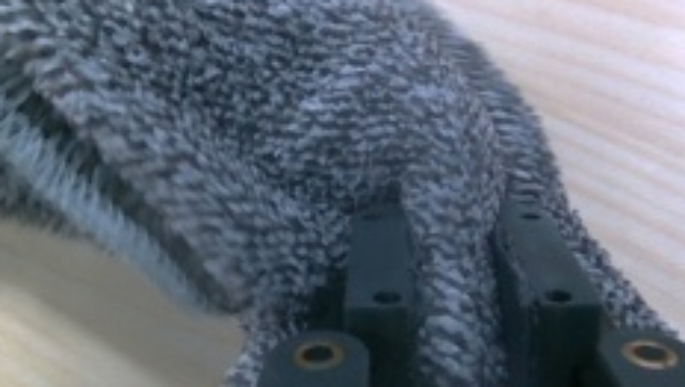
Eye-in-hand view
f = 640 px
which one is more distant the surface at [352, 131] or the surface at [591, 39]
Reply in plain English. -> Measured from the camera, the farther of the surface at [352, 131] and the surface at [591, 39] is the surface at [591, 39].
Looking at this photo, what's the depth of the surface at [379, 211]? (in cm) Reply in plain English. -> The camera sees the surface at [379, 211] at a depth of 9.3 cm.
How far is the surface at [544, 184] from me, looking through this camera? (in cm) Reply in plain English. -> From the viewpoint of this photo, the surface at [544, 184] is 10.6 cm away.
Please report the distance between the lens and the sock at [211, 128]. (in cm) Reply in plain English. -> The depth of the sock at [211, 128] is 9.7 cm.
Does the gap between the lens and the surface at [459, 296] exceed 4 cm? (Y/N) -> Y
